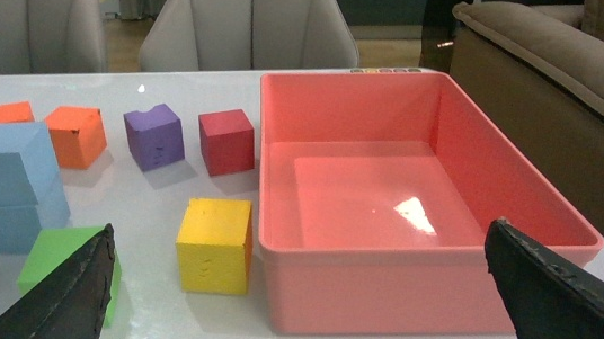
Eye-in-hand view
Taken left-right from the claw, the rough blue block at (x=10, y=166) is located 22.1 cm to the left.
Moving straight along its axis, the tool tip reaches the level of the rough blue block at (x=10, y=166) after 25.9 cm.
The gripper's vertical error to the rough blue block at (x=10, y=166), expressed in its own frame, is 15.7 cm down.
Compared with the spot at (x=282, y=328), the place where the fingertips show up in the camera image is higher.
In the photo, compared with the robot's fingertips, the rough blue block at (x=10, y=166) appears higher.
